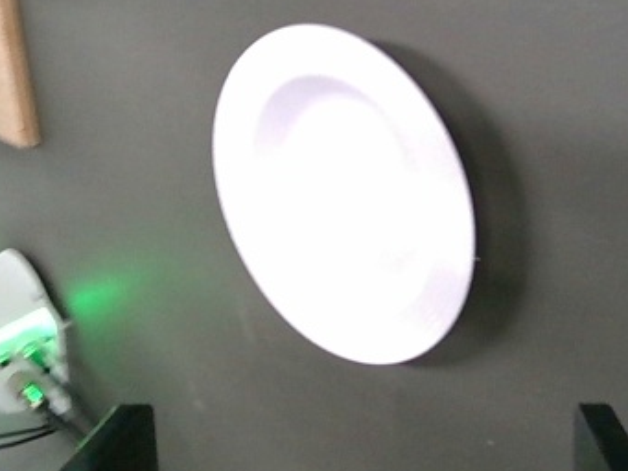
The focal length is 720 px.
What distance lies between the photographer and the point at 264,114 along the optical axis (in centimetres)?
47.1

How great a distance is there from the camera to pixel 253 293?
596mm

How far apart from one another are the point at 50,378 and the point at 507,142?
711 millimetres

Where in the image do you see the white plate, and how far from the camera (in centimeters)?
(341,192), 46.1 centimeters

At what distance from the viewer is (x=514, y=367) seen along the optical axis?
0.425m

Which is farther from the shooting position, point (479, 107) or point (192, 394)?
point (192, 394)

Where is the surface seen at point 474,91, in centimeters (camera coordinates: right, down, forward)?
(8.8, -7.9, 38.1)

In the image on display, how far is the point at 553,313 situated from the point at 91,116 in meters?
0.482

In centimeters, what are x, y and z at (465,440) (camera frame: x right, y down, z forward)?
(10.1, 13.6, 47.6)

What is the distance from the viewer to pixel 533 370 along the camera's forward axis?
0.415m

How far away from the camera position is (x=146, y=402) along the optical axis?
808 millimetres

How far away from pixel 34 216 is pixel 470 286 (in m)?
0.601

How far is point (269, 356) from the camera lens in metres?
0.608

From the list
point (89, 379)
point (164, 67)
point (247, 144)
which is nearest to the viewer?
point (247, 144)

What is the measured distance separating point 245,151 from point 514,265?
200 millimetres

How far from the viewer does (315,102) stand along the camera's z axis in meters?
0.445

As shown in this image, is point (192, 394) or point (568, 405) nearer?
point (568, 405)

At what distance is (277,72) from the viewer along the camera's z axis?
44.3cm
